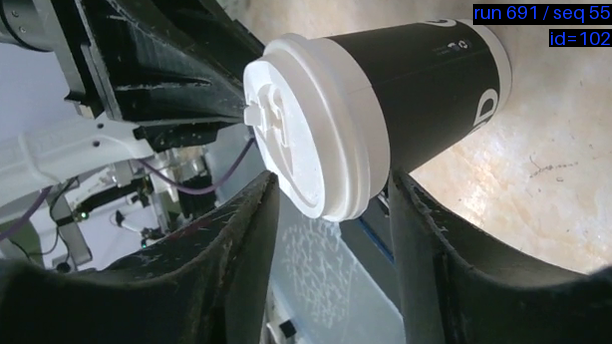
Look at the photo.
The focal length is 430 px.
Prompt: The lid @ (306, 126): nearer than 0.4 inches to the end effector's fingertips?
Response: no

